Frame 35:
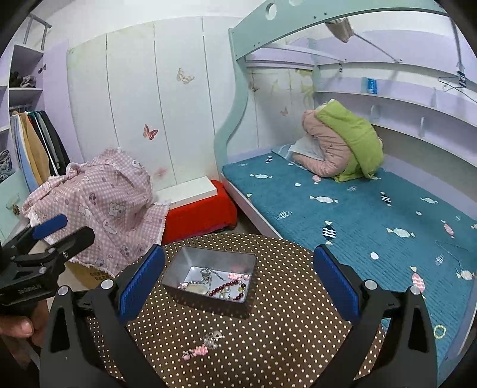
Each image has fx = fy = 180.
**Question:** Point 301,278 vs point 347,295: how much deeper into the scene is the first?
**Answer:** 9.5 in

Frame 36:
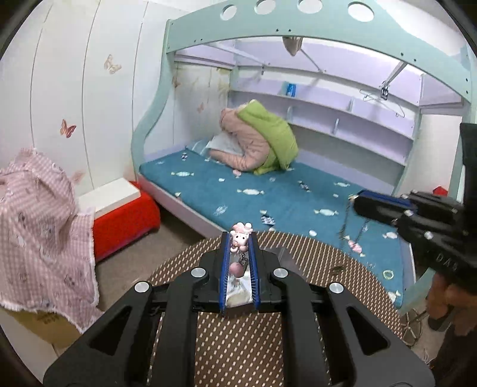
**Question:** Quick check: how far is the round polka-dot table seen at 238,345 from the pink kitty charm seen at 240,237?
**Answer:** 9.2 in

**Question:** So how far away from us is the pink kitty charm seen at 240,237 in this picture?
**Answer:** 4.9 in

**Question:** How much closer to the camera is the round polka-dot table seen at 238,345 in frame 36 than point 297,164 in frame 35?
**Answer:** 49.1 in

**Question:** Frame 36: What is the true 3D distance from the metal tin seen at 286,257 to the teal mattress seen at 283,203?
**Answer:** 32.1 in

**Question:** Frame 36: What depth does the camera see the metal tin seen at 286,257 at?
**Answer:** 12.2 in

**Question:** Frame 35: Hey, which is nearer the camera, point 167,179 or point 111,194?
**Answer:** point 111,194

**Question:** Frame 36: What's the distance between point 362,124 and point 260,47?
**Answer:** 49.7 in

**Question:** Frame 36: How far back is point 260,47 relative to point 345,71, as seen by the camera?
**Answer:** 12.9 in

